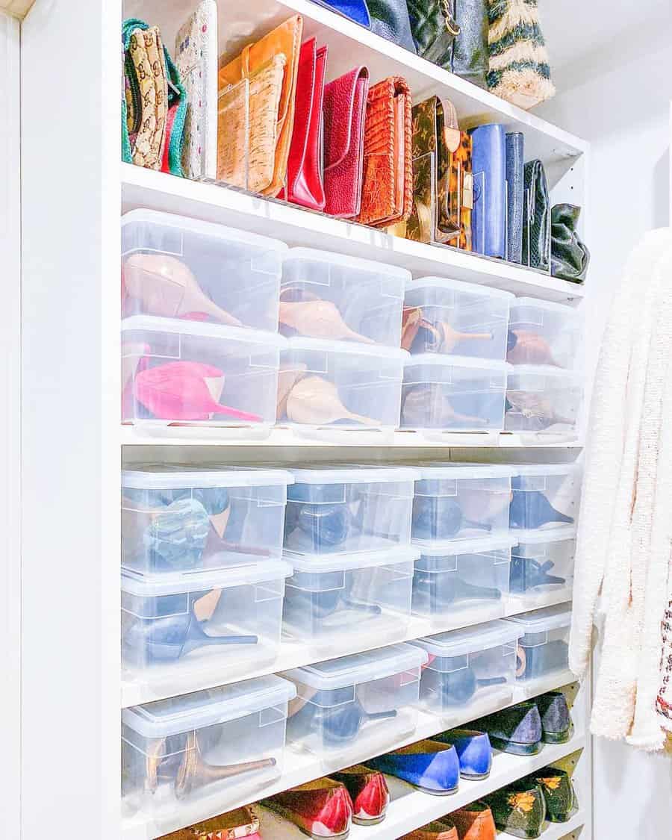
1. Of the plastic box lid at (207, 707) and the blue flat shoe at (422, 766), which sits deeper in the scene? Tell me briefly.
The blue flat shoe is further.
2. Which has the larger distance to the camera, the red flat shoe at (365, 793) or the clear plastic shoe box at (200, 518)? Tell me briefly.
The more distant is the red flat shoe.
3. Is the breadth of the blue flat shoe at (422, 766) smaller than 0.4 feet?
yes
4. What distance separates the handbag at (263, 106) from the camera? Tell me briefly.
Somewhere near 4.5 feet.
